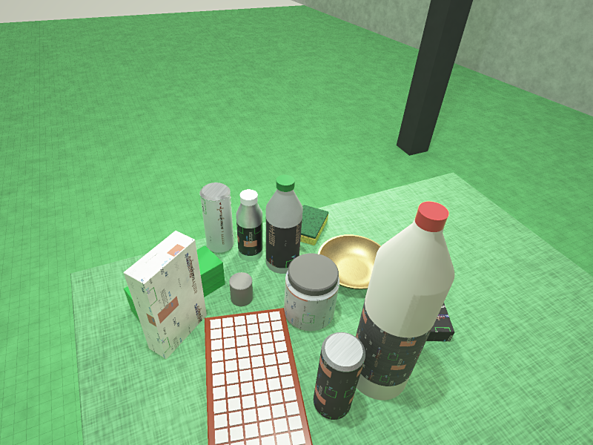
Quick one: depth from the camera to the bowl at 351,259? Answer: 30.6 inches
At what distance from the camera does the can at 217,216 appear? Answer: 28.1 inches
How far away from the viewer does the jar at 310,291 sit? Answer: 23.2 inches
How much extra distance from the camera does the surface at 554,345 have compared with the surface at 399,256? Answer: 9.0 inches
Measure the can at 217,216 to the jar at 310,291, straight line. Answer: 9.2 inches
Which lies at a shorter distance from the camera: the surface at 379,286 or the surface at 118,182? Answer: the surface at 379,286
